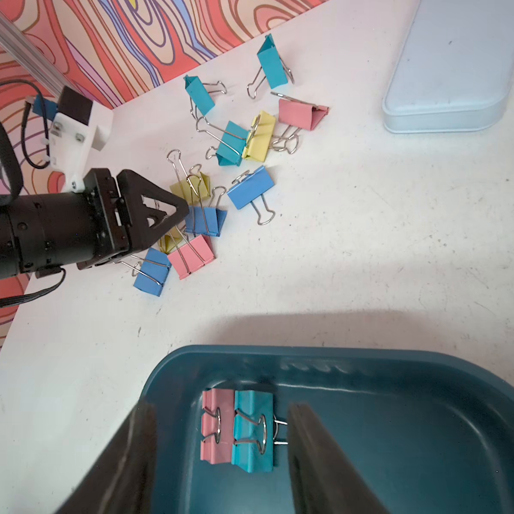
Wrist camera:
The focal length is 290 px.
### When a scanner sweeps this picture from top to bottom, does it reach the pink clip at 219,398 later than the yellow clip at 261,131?
Yes

### Is the statement 'the yellow clip at 261,131 is to the left of the gripper, as the camera sees it' true or false?
False

### If a cord tied at the lens exactly reached the pink clip at 219,398, would it be too short for the yellow clip at 261,131?
Yes

